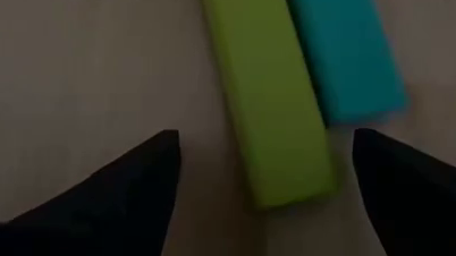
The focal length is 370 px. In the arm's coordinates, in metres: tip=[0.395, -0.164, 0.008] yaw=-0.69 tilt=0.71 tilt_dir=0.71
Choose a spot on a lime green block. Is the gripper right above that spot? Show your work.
Lime green block: pixel (266, 77)
Spot straight below the gripper: (267, 146)
Offset right in the image ≈ -0.002 m
Offset up in the image ≈ 0.019 m
Image right, in the arm's axes = (cos(yaw), sin(yaw)) = (cos(-0.69), sin(-0.69)) = (0.771, -0.637)
Image up, in the arm's axes = (-sin(yaw), cos(yaw)) = (0.637, 0.771)
Move = offset right · image right + offset up · image up = -0.002 · (0.771, -0.637) + 0.019 · (0.637, 0.771) = (0.011, 0.016) m
Target = tip + move = (0.395, -0.164) + (0.011, 0.016) = (0.406, -0.148) m
Length of the move = √(0.011² + 0.016²) = 0.019 m
Lined up (within 0.02 m)? 0.019 < 0.02, so yes
